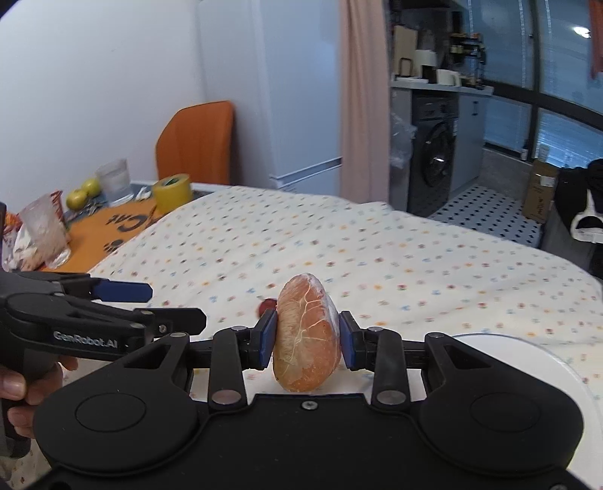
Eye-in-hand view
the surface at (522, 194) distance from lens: 74 inches.
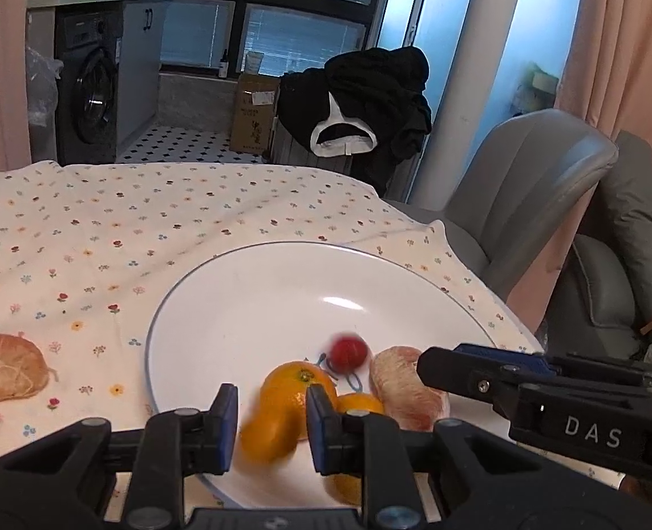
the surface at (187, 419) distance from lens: 4 inches.
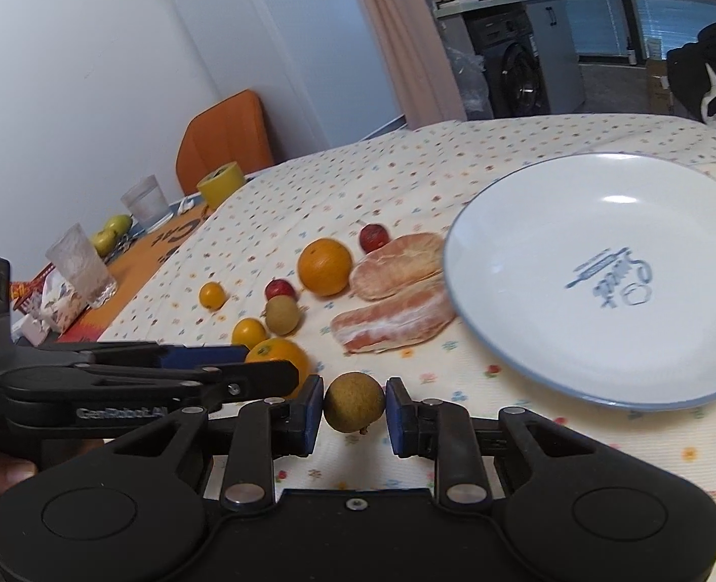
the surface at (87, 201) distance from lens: 42 inches.
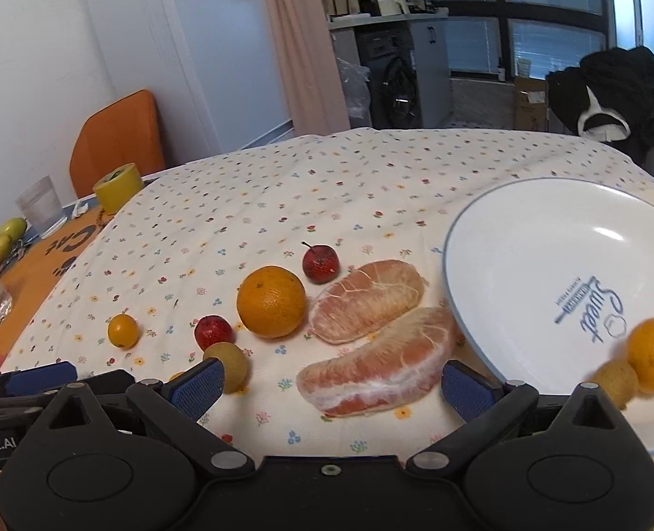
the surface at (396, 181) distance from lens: 13 inches.
